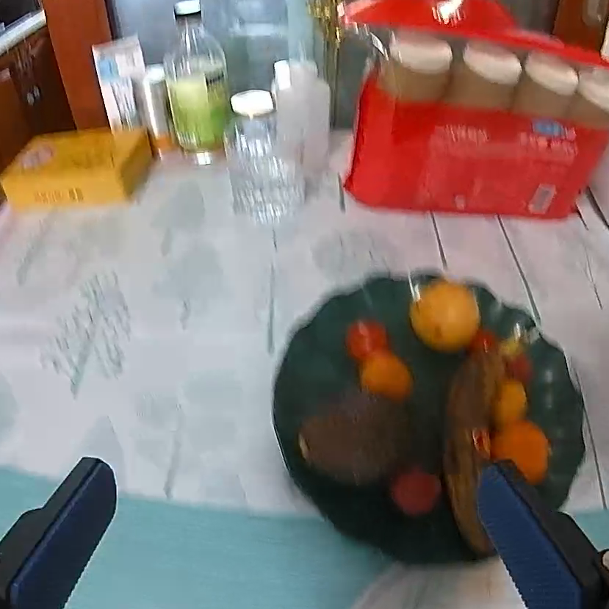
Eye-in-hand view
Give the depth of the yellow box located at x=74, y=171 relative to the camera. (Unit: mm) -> 454 millimeters.
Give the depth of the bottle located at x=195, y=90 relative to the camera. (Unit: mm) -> 447 millimeters.
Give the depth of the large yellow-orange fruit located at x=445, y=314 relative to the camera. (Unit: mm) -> 326 millimeters.
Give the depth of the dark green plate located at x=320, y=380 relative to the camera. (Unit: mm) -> 334 millimeters.
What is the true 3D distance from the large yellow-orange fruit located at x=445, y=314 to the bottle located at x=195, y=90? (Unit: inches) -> I'd say 14.3 inches.
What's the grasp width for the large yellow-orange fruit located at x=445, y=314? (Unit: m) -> Somewhere near 0.055 meters.
